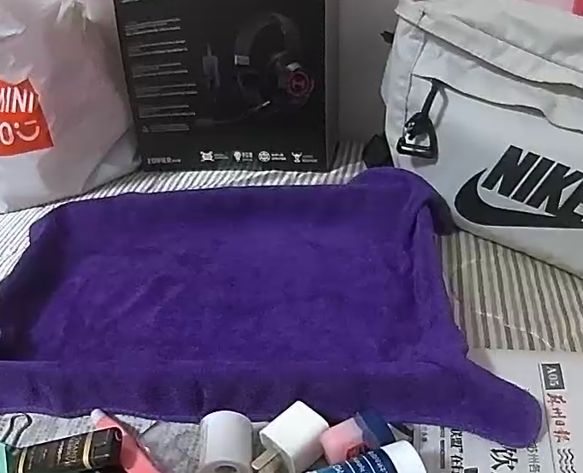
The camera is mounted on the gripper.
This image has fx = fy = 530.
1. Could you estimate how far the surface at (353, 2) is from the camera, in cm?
52.3 cm
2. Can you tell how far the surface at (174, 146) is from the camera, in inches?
22.3 in
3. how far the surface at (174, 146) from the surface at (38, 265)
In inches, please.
8.3 in
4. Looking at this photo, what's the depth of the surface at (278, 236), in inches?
17.5 in
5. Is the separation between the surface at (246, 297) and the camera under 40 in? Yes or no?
yes
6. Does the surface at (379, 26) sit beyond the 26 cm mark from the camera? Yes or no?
yes
